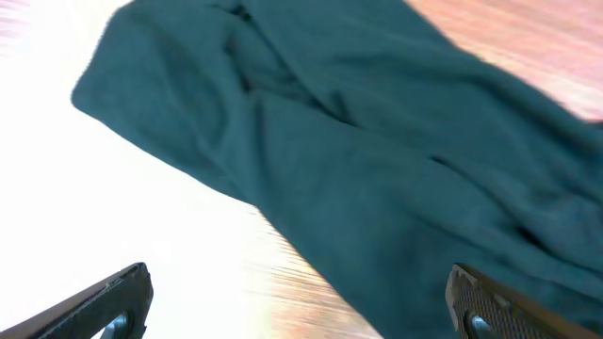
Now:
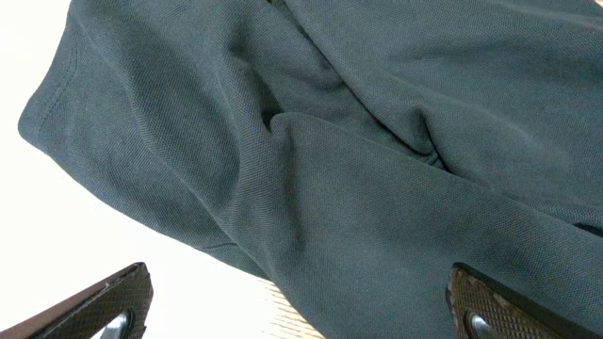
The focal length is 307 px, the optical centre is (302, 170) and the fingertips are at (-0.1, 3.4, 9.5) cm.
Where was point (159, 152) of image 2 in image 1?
[178, 109]
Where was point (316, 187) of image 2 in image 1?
[279, 137]
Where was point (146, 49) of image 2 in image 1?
[169, 45]
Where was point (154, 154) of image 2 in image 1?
[172, 113]
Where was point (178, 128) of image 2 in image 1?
[189, 96]
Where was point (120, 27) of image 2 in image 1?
[149, 32]
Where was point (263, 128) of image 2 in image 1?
[244, 98]
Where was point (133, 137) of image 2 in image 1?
[157, 101]
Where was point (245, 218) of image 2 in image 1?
[232, 155]
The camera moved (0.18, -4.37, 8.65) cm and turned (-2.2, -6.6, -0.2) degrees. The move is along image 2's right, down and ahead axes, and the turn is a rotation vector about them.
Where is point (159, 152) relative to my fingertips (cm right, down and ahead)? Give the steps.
Same point in image 1: (178, 109)
Lens distortion: small
Without the rotation = (178, 109) rotated by (2.2, 6.6, 0.2) degrees = (217, 99)
Disparity in x = 217 - 159 = 58 px
Pixels from centre = 217 - 302 = -85 px
Depth = (focal length * move right - pixels from centre * move ahead) / disparity = (307 * 0.18 - (-85) * 8.65) / 58 = (55.26 - (-735.25)) / 58 = 790.51 / 58 = 13.6 cm
Right of the camera = (x - centre x) * depth / focal length = (159 - 302) * 13.6 / 307 = -6.3 cm
Down from the camera = (y - centre y) * depth / focal length = (152 - 170) * 13.6 / 307 = -0.8 cm
From the fingertips = (right, down, depth) - fingertips = (-6.3, -0.8, 13.6) - (-0.1, 3.4, 9.5) = (-6.2, -4.2, 4.1) cm
Between the fingers? no
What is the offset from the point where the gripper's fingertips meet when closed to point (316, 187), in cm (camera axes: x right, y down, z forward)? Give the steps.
Same point in image 1: (279, 137)
Lens distortion: small
Without the rotation = (279, 137) rotated by (2.2, 6.6, 0.2) degrees = (315, 125)
Disparity in y = 125 - 187 = -62 px
Pixels from centre = 125 - 170 = -45 px
Depth = (focal length * move down - pixels from centre * move ahead) / disparity = (307 * (-4.37) - (-45) * 8.65) / (-62) = (-1341.59 - (-389.25)) / (-62) = -952.34 / (-62) = 15.4 cm
Right of the camera = (x - centre x) * depth / focal length = (316 - 302) * 15.4 / 307 = 0.7 cm
Down from the camera = (y - centre y) * depth / focal length = (187 - 170) * 15.4 / 307 = 0.9 cm
From the fingertips = (right, down, depth) - fingertips = (0.7, 0.9, 15.4) - (-0.1, 3.4, 9.5) = (0.8, -2.5, 5.9) cm
Between the fingers? no
